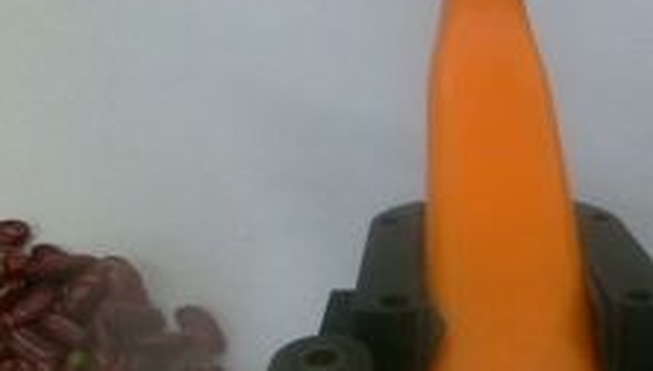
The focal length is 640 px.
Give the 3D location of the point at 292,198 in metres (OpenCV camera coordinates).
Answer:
(-0.009, 0.004, 0.196)

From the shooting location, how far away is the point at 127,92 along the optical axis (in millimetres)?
237

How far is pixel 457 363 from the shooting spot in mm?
75

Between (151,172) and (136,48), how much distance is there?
0.215ft

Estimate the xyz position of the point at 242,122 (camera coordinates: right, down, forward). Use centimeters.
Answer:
(-2.7, -2.1, 22.1)

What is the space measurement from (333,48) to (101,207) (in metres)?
0.097

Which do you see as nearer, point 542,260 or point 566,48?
point 542,260

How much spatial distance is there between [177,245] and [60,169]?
5.3 cm

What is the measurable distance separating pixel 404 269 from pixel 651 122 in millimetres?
152

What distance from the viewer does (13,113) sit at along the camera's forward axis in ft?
0.776

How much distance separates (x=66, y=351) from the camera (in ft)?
0.554

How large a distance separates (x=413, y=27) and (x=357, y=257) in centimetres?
10.5

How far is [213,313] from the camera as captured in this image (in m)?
0.174

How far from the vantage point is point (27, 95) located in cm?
24.2

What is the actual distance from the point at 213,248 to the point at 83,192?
0.049 m

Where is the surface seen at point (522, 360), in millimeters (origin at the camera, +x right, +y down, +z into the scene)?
(23, 21, 72)

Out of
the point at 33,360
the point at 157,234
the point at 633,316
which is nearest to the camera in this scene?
the point at 633,316

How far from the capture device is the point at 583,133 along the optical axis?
198 mm

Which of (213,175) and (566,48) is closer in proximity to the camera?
(213,175)

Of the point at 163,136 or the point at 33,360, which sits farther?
the point at 163,136

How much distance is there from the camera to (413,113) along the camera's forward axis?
0.213 metres

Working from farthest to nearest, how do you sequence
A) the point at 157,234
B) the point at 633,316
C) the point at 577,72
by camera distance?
the point at 577,72
the point at 157,234
the point at 633,316

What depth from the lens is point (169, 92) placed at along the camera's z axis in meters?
0.235
